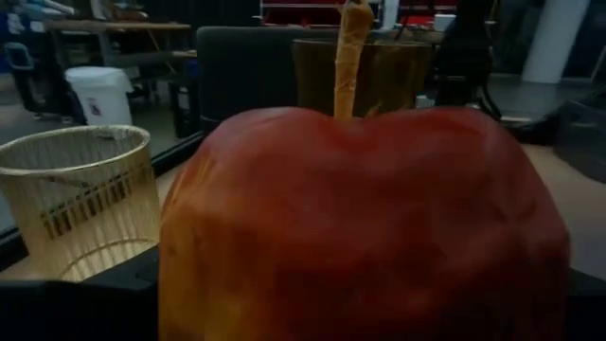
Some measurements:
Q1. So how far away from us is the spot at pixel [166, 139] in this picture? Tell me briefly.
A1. It's about 285.8 cm away.

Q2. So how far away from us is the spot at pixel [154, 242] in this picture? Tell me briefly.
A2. It's about 21.7 cm away.

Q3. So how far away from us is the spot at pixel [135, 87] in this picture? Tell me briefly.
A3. It's about 356.8 cm away.

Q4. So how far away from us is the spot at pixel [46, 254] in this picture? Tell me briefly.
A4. It's about 18.4 cm away.

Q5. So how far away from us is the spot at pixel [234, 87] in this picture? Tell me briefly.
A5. It's about 34.4 cm away.

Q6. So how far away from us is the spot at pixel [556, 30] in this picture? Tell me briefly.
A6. It's about 466.3 cm away.

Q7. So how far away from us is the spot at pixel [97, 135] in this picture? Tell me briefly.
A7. 21.4 cm or so.

